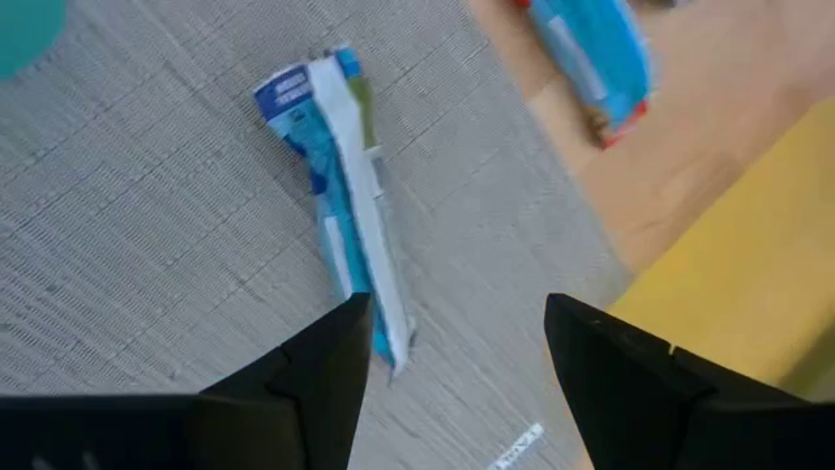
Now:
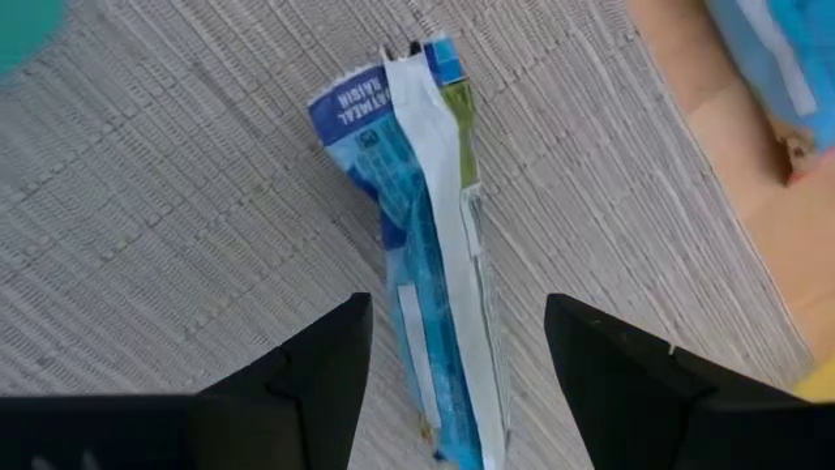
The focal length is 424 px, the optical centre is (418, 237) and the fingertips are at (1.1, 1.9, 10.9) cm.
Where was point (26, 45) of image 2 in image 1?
[36, 47]
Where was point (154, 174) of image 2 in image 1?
[138, 143]
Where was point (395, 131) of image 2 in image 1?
[316, 109]
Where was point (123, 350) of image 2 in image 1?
[116, 278]
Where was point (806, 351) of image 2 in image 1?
[625, 267]
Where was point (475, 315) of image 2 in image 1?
[380, 238]
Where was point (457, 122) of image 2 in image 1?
[358, 103]
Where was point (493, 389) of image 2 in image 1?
[399, 301]
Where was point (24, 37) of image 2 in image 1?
[34, 41]
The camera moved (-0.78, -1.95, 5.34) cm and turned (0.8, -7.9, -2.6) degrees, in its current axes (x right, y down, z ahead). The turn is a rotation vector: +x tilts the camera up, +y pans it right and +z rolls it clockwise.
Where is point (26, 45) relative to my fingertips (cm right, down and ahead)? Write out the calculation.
Same point in image 1: (36, 47)
Lens distortion: small
With the camera's turn undone = (36, 47) rotated by (-0.8, 7.9, 2.6) degrees = (140, 59)
Disparity in x = 140 - 26 = 114 px
Pixels from centre = 140 - 418 = -278 px
Depth = (focal length × move right - pixels from centre × move ahead) / disparity = (424 × (-0.78) - (-278) × 5.34) / 114 = (-330.72 - (-1484.52)) / 114 = 1153.8 / 114 = 10.1 cm
Right of the camera = (x - centre x) × depth / focal length = (26 - 418) × 10.1 / 424 = -9.3 cm
Down from the camera = (y - centre y) × depth / focal length = (45 - 237) × 10.1 / 424 = -4.6 cm
Offset = (right, down, depth) - fingertips = (-9.3, -4.6, 10.1) - (1.1, 1.9, 10.9) = (-10.4, -6.5, -0.8) cm
Between the fingers? no
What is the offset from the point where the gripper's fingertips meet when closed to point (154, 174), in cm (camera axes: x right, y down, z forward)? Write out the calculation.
Same point in image 1: (138, 143)
Lens distortion: small
With the camera's turn undone = (138, 143) rotated by (-0.8, 7.9, 2.6) degrees = (220, 146)
Disparity in x = 220 - 154 = 66 px
Pixels from centre = 220 - 418 = -198 px
Depth = (focal length × move right - pixels from centre × move ahead) / disparity = (424 × (-0.78) - (-198) × 5.34) / 66 = (-330.72 - (-1057.32)) / 66 = 726.6 / 66 = 11.0 cm
Right of the camera = (x - centre x) × depth / focal length = (154 - 418) × 11.0 / 424 = -6.8 cm
Down from the camera = (y - centre y) × depth / focal length = (174 - 237) × 11.0 / 424 = -1.6 cm
Offset = (right, down, depth) - fingertips = (-6.8, -1.6, 11.0) - (1.1, 1.9, 10.9) = (-7.9, -3.5, 0.1) cm
Between the fingers? no
